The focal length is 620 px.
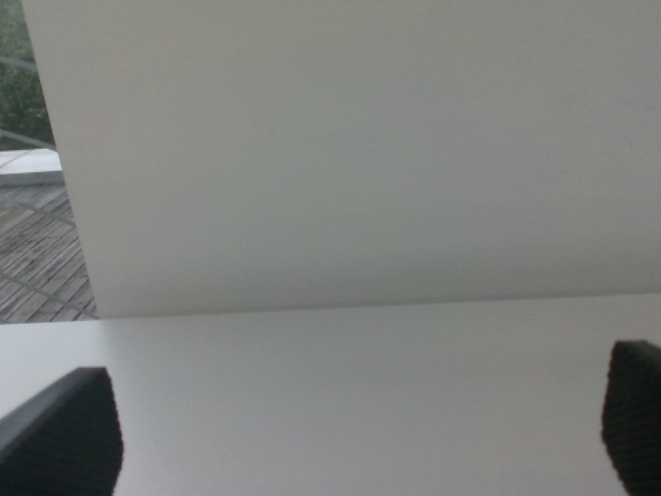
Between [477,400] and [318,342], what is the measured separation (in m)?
0.15

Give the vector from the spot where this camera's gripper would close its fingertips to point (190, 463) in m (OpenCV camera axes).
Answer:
(-0.100, 0.116, 0.303)

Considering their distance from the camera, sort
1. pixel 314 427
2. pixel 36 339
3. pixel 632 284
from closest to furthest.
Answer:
1. pixel 314 427
2. pixel 36 339
3. pixel 632 284

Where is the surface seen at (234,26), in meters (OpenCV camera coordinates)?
(-0.084, -0.196, 0.555)

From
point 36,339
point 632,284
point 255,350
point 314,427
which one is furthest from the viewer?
point 632,284

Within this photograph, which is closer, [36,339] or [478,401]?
[478,401]

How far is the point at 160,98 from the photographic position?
583 mm

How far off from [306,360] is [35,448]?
448mm

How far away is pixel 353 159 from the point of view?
60.1cm

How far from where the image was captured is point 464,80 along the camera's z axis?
22.33 inches

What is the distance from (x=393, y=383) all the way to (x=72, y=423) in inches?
16.13

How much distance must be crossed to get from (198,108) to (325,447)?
0.33 metres

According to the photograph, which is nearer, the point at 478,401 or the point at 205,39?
the point at 478,401

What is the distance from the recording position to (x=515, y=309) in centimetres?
57.9

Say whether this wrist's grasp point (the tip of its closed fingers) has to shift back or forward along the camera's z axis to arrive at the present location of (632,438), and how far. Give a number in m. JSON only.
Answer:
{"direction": "back", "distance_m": 0.029}

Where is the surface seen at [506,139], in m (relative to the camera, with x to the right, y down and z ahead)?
(0.166, -0.102, 0.587)

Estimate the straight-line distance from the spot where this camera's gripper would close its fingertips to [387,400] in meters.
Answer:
0.36

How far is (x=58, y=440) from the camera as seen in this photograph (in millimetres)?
90

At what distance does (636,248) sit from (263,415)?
412 millimetres

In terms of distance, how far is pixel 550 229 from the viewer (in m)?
0.62

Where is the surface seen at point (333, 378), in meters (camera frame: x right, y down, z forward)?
(0.003, 0.105, 0.500)

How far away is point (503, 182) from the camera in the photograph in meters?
0.60

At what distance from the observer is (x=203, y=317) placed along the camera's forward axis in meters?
0.61

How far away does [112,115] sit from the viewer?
23.23 inches

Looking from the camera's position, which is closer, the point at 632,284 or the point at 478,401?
the point at 478,401

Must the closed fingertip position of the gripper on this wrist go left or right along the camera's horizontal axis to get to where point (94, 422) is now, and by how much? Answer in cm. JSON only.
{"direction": "left", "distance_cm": 4.0}

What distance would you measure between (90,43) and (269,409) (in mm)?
361
